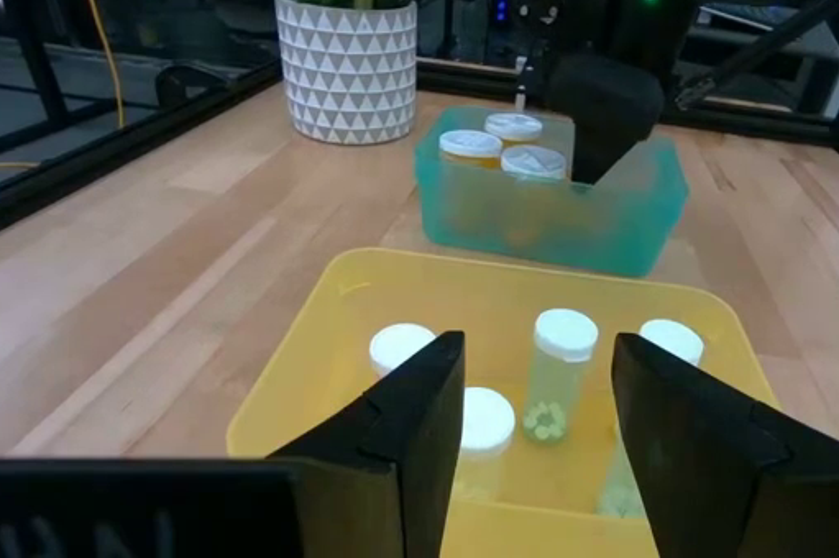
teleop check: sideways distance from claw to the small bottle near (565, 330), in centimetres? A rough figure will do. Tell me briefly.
It comes to 2 centimeters to the right.
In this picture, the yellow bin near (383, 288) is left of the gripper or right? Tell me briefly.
Left.
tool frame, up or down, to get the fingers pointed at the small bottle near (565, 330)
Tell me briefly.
Move the gripper down.
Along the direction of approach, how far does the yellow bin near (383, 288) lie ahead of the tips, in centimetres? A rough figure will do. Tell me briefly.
Roughly 15 centimeters.
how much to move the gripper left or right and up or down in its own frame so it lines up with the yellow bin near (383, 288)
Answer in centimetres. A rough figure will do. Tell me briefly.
It's 6 centimeters to the left and 4 centimeters down.
